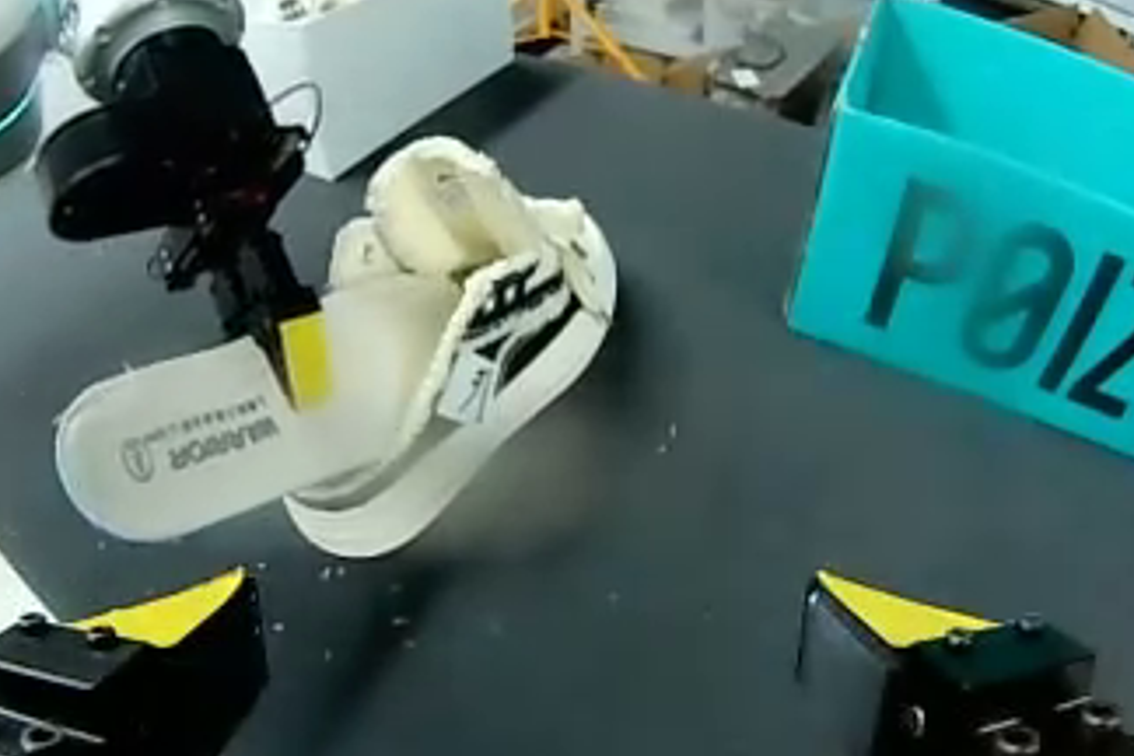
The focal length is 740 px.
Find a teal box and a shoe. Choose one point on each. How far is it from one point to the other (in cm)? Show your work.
Teal box: at (1044, 236), depth: about 31.9 cm
Shoe: at (523, 260), depth: about 35.6 cm
Difference across the image: about 27.4 cm
Depth difference = 35.6 - 31.9 = 3.7 cm
Total distance = sqrt(difference across the image^2 + depth difference^2) = sqrt(27.4^2 + 3.7^2) = 27.6 cm
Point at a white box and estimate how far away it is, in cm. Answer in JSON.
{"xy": [421, 26], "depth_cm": 62.4}
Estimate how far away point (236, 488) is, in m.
0.275
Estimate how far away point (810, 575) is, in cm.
32.3
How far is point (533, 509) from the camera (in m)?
0.359
